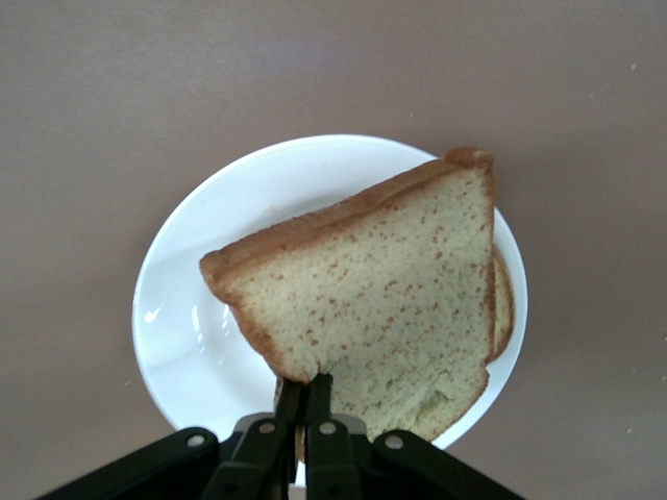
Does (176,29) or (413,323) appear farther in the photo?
(176,29)

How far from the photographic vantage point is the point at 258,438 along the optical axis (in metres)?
0.113

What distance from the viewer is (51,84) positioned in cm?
20.8

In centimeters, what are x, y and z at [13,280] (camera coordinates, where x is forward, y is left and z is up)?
(23.9, 19.3, -1.7)

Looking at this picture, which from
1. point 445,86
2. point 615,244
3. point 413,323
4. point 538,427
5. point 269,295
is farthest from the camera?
point 538,427

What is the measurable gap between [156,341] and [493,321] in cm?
18.0

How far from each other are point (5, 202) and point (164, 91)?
111 mm

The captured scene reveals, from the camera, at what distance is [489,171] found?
0.156m

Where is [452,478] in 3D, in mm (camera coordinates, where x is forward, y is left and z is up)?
(95, -28, -54)

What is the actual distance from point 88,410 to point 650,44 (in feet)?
1.365

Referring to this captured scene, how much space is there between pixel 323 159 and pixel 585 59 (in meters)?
0.162

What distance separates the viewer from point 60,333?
0.252 metres

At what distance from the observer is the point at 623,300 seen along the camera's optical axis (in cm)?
28.0

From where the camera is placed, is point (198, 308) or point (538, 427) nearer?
point (198, 308)

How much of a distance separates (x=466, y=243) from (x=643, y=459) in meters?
0.317

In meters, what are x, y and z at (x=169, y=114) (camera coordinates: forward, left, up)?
(0.217, 0.090, 0.075)

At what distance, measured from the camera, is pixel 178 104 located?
21.6 cm

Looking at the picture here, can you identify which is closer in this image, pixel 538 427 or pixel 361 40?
pixel 361 40

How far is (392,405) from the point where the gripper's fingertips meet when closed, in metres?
0.034

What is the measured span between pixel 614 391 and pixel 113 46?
403mm

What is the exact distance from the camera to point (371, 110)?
8.90 inches

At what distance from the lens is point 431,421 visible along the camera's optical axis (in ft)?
0.584

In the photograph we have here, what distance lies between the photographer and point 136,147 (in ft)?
0.726

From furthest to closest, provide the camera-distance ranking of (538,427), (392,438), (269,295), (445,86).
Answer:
(538,427) > (445,86) > (269,295) > (392,438)

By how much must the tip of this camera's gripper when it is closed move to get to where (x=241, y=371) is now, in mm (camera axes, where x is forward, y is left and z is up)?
(86, 48, -14)

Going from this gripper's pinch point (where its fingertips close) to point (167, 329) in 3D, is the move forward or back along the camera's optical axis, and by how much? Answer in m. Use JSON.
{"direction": "forward", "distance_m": 0.064}

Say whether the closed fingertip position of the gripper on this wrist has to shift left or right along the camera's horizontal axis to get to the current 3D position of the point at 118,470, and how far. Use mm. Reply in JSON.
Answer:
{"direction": "left", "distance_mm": 43}
